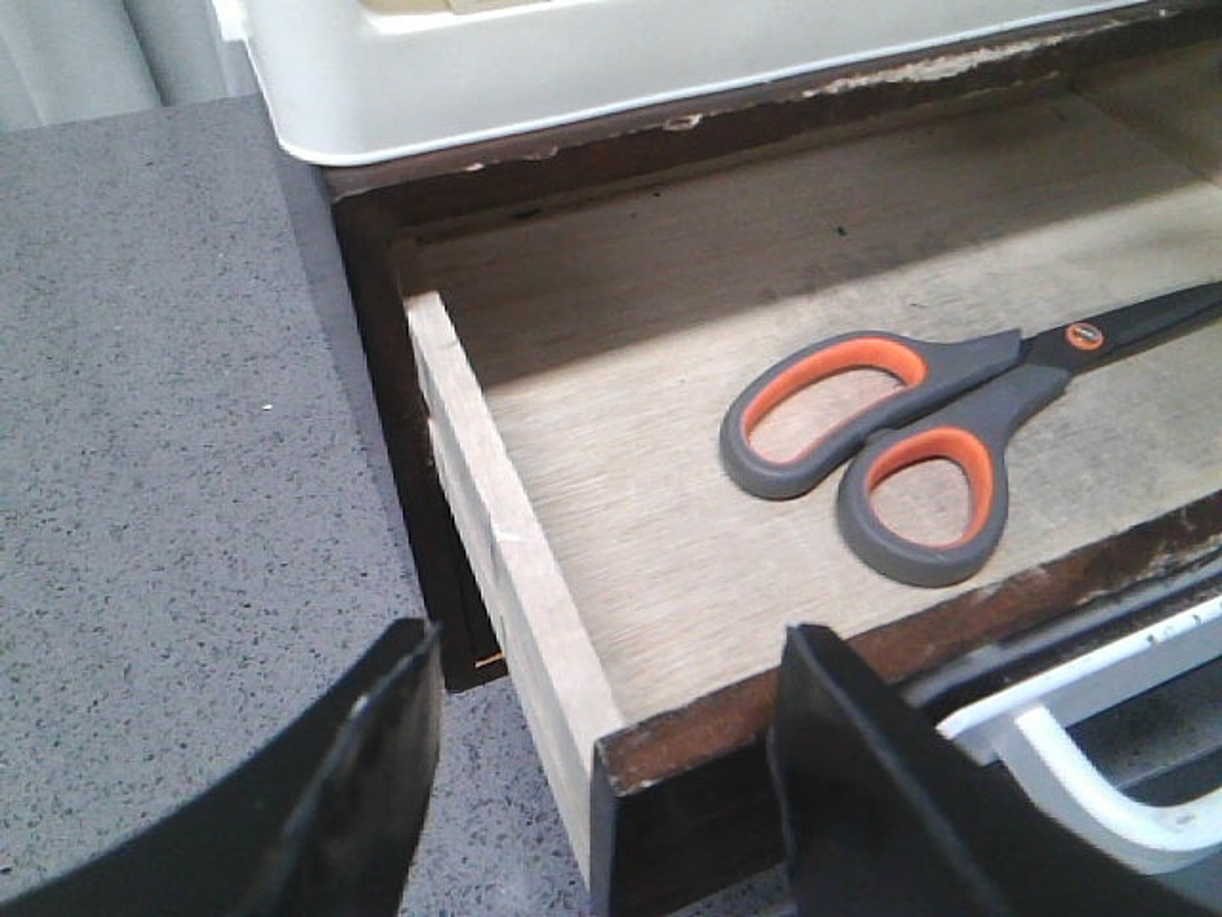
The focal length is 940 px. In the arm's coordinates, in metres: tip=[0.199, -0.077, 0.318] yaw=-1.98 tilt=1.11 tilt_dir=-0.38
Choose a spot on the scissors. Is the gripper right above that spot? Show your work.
Scissors: at (957, 409)
Where the gripper would land: (610, 770)
Offset right in the picture ~ 0.094 m
Offset up in the picture ~ 0.126 m
Picture right, in the arm's axes = (cos(yaw), sin(yaw)) = (cos(-1.98), sin(-1.98)) = (-0.398, -0.917)
Picture up, in the arm's axes = (-sin(yaw), cos(yaw)) = (0.917, -0.398)
Move = offset right * picture right + offset up * picture up = 0.094 * (-0.398, -0.917) + 0.126 * (0.917, -0.398) = (0.078, -0.136) m
Target = tip + move = (0.199, -0.077) + (0.078, -0.136) = (0.277, -0.213) m
Distance to move = sqrt(0.078**2 + (-0.136)**2) = 0.157 m
Lined up (within 0.02 m)? 0.157 >= 0.02, so no
